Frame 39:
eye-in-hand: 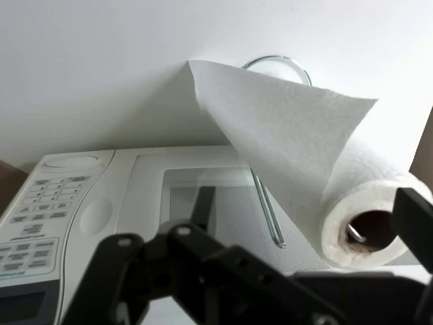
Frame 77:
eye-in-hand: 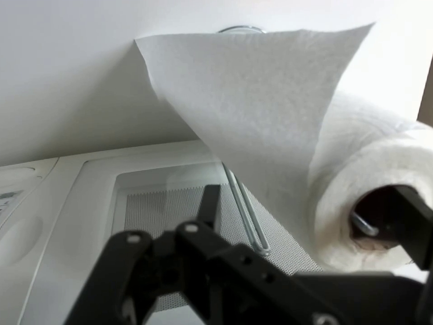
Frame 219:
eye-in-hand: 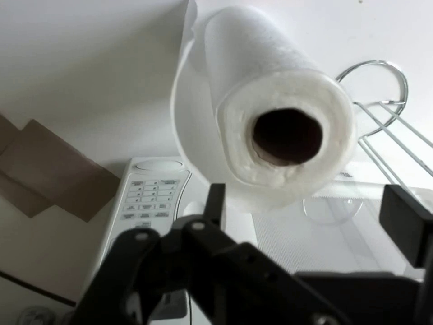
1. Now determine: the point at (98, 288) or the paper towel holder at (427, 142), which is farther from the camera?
paper towel holder at (427, 142)
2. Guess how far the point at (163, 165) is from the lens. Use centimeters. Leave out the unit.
48.3
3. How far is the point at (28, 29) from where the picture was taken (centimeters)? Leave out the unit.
42.3
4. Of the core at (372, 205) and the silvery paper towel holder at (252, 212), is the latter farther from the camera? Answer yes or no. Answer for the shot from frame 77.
yes
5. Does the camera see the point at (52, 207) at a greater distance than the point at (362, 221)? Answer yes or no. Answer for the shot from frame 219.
yes
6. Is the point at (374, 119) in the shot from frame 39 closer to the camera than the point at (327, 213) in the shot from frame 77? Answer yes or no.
no
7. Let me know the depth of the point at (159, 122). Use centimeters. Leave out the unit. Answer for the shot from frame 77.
42.2
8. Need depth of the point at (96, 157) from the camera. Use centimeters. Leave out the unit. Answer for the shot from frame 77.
38.6
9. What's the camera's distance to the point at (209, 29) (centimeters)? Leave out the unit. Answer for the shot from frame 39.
42.4
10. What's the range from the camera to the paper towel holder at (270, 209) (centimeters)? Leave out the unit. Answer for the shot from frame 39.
37.5
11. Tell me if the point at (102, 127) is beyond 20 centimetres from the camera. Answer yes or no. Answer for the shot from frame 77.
yes
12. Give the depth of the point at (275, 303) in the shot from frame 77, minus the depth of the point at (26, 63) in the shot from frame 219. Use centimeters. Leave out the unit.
-37.1
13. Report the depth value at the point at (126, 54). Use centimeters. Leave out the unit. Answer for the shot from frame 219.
44.3
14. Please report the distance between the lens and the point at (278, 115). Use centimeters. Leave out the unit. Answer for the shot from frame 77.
17.5
